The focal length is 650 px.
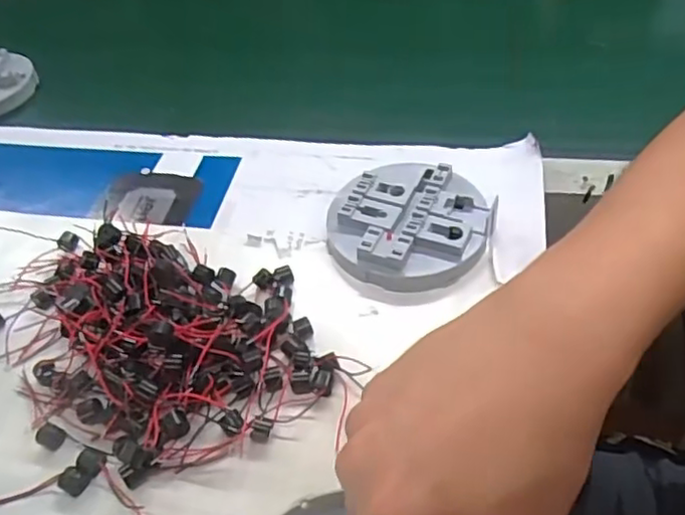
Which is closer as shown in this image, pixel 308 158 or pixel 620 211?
pixel 620 211

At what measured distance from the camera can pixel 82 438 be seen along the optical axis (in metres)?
0.34

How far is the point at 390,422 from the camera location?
0.754 ft

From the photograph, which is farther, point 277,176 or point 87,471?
point 277,176

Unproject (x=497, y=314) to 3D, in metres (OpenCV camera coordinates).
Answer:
(0.058, 0.021, 0.245)

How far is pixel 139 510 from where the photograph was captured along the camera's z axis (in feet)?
1.03

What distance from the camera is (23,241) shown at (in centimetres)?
44.3

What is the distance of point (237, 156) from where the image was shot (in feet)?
1.65

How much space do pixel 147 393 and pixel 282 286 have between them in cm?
10.2

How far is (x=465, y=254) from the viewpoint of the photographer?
396 mm

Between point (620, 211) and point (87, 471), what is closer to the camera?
point (620, 211)

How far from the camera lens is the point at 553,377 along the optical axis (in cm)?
22.0

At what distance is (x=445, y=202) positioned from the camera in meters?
0.42

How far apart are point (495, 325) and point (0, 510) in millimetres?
256

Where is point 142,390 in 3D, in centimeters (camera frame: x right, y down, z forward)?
(-10.4, 6.9, 34.0)

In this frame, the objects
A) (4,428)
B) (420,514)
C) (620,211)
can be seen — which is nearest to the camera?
(420,514)

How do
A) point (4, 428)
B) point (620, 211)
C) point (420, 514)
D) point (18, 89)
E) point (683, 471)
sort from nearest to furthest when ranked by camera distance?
1. point (420, 514)
2. point (620, 211)
3. point (4, 428)
4. point (683, 471)
5. point (18, 89)

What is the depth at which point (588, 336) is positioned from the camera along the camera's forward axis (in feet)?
0.75

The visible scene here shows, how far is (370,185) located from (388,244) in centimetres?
5.5

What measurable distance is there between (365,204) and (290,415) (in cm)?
14.7

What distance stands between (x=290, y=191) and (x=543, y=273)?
24.7cm

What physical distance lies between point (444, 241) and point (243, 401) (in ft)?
0.49

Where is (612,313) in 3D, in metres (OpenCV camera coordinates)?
(0.096, 0.020, 0.232)
